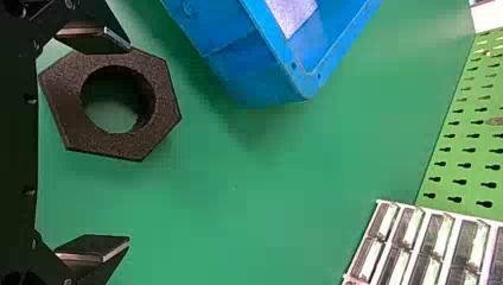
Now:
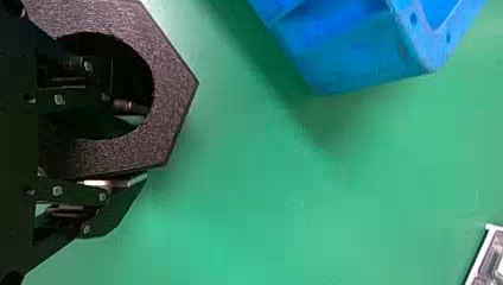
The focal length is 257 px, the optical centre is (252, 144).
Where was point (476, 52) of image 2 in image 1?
[353, 74]
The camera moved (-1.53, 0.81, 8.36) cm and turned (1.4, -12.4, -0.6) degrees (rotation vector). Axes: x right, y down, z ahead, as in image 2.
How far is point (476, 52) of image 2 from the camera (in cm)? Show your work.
Match in image 1: (353, 74)
Lens distortion: small
Corrected for the turn = (353, 74) rotated by (-1.4, 12.4, 0.6) degrees = (424, 74)
Disparity in x = 424 − 476 = -52 px
Pixels from centre = 424 − 252 = 172 px
Depth = (focal length × move right − pixels from centre × move ahead) ÷ disparity = (257 × (-1.53) − 172 × 8.36) ÷ (-52) = (-393.21 − 1437.92) ÷ (-52) = -1831.13 ÷ (-52) = 35.2 cm
